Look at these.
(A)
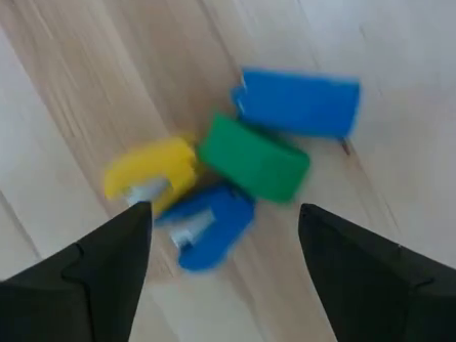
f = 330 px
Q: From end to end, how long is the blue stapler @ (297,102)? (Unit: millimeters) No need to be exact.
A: about 38mm
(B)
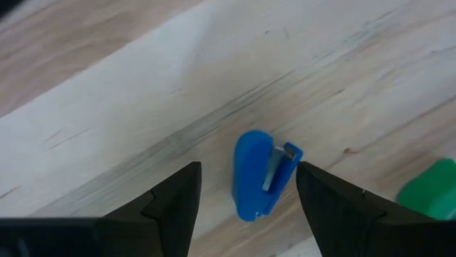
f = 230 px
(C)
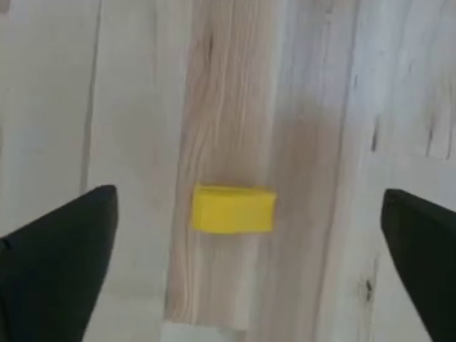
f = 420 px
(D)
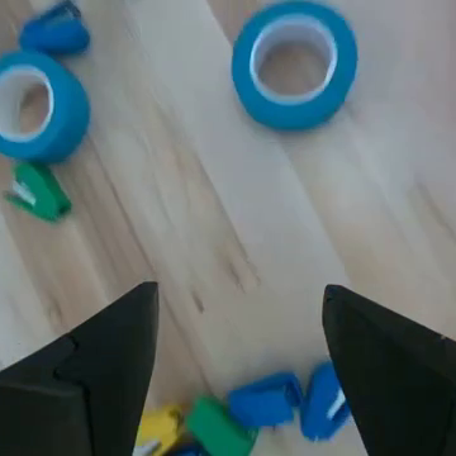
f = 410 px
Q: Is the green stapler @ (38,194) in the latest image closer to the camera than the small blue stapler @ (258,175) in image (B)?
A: no
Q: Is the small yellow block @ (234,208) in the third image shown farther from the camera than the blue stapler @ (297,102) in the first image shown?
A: yes
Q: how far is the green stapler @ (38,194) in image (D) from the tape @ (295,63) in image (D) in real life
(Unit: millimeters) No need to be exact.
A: about 164mm
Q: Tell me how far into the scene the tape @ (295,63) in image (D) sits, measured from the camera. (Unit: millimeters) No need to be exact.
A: about 224mm
